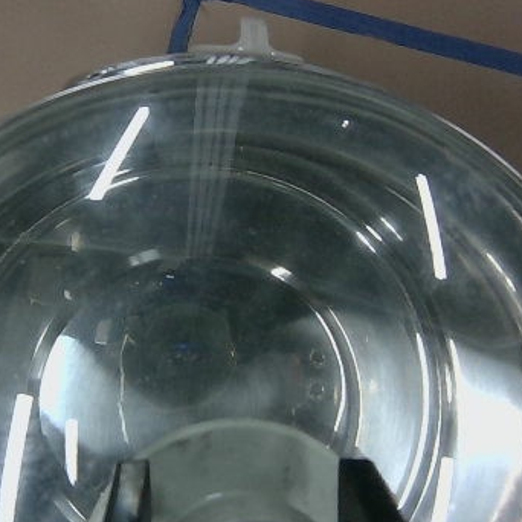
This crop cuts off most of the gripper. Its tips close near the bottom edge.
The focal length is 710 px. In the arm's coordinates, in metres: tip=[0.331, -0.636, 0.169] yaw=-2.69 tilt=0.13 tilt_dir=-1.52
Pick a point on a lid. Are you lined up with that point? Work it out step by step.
Lid: at (199, 237)
Where the gripper would land: (243, 499)
Error right in the picture: about -0.005 m
Error up in the picture: about 0.061 m
Picture right, in the arm's axes = (cos(yaw), sin(yaw)) = (cos(-2.69), sin(-2.69)) = (-0.900, -0.436)
Picture up, in the arm's axes = (-sin(yaw), cos(yaw)) = (0.436, -0.900)
Move = error right * picture right + error up * picture up = -0.005 * (-0.900, -0.436) + 0.061 * (0.436, -0.900) = (0.031, -0.053) m
Goal = tip + move = (0.331, -0.636) + (0.031, -0.053) = (0.362, -0.689) m
Distance to move = sqrt(0.031^2 + (-0.053)^2) = 0.061 m
Lined up (within 0.02 m)? 0.061 >= 0.02, so no
